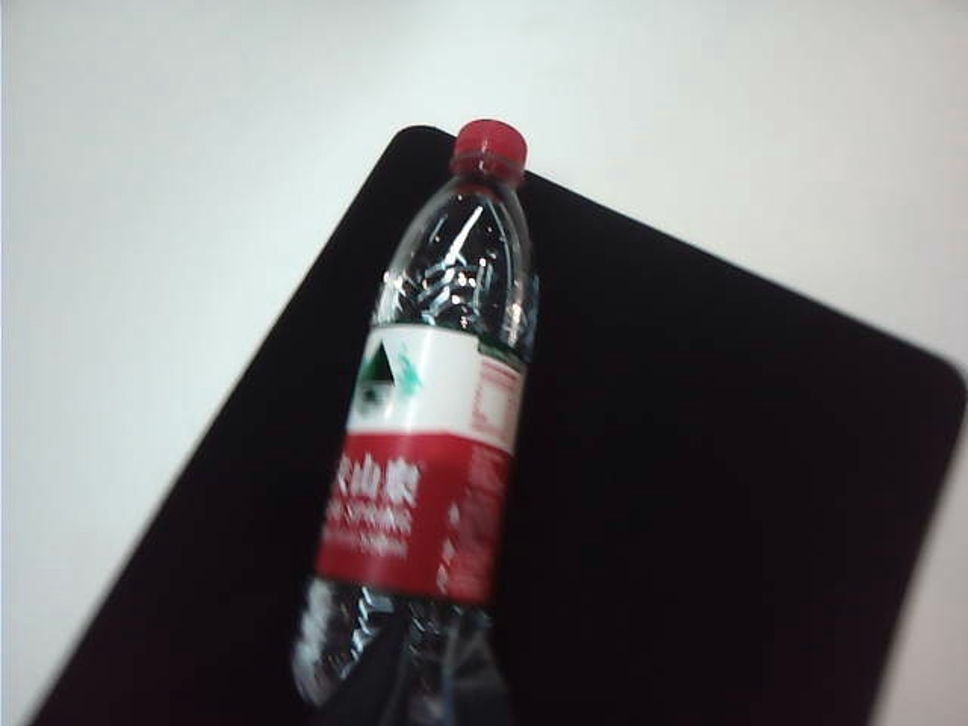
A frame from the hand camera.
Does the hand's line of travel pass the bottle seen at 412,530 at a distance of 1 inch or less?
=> no
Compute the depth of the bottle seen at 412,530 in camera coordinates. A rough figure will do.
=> 9 inches
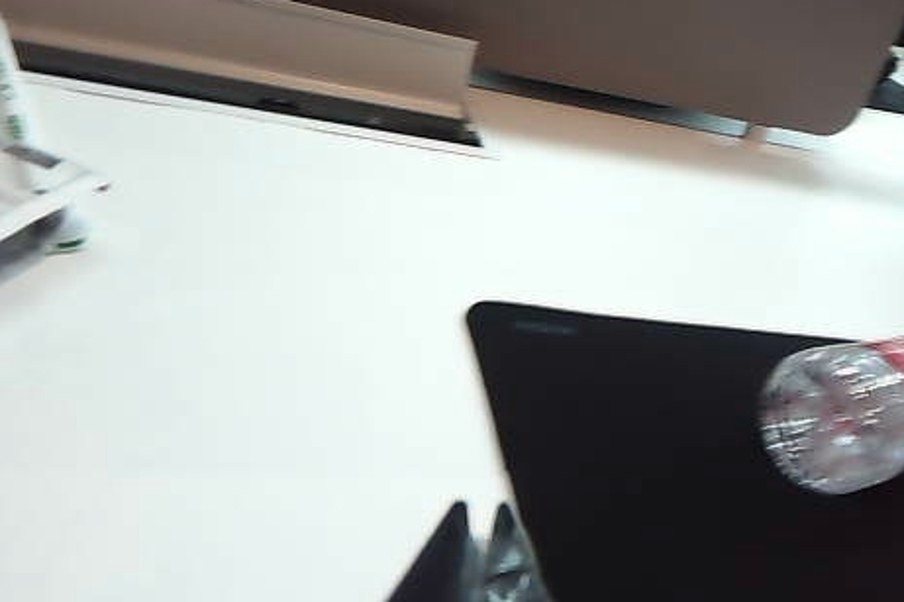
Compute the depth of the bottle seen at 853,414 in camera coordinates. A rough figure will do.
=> 15 inches
